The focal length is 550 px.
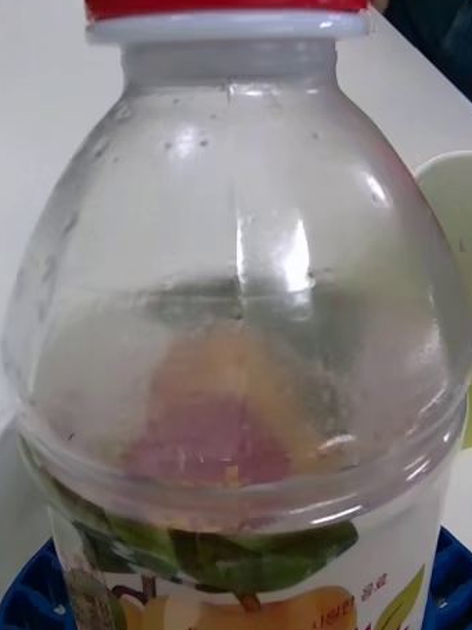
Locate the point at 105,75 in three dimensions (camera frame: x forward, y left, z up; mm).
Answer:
(696, 161, 297)

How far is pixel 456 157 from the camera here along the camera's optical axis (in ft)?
1.309

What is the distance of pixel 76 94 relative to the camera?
0.669m

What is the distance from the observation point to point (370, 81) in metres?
0.819

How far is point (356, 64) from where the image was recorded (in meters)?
0.835

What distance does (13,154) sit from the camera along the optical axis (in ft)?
1.979

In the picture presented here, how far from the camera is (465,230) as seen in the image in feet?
1.465

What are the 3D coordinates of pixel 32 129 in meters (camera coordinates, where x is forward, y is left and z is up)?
(0.628, 0.227, 0.207)

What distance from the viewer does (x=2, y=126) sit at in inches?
24.44

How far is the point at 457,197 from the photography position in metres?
0.427

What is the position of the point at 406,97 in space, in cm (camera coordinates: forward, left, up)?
(81.6, -25.4, 32.4)

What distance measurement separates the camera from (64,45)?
714mm
